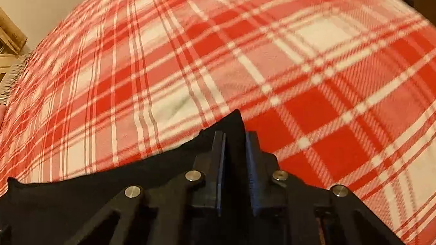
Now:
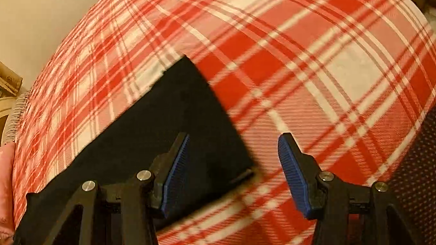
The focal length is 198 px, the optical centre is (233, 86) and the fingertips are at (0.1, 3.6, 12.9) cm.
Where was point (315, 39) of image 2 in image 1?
[405, 128]
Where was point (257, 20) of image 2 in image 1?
[340, 76]
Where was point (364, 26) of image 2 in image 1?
out of view
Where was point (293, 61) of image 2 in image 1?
[379, 155]
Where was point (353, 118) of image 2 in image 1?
[410, 225]
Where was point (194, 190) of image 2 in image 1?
out of view
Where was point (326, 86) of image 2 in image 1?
[401, 192]
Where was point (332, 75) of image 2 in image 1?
[410, 178]
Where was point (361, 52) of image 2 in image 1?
out of view
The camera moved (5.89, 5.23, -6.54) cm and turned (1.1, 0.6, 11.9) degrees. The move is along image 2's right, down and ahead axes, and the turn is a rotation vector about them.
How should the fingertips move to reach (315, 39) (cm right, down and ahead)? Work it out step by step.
Same point in image 1: (405, 128)
Lens distortion: too large to triangulate
Estimated depth ≈ 17.7 cm
Right of the camera ≈ 8.0 cm
Down from the camera ≈ -4.6 cm
From the fingertips = (right, down, depth) - fingertips = (8.0, -4.6, 17.7) - (0.1, 3.6, 12.9) = (7.9, -8.2, 4.8) cm
If I closed now, would that point be between the fingertips? no
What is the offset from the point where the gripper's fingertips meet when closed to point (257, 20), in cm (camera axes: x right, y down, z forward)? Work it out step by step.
Same point in image 1: (340, 76)
Lens distortion: too large to triangulate
Estimated depth ≈ 21.9 cm
Right of the camera ≈ 2.7 cm
Down from the camera ≈ -7.6 cm
From the fingertips = (right, down, depth) - fingertips = (2.7, -7.6, 21.9) - (0.1, 3.6, 12.9) = (2.6, -11.2, 9.0) cm
If I closed now, would that point be between the fingertips? no
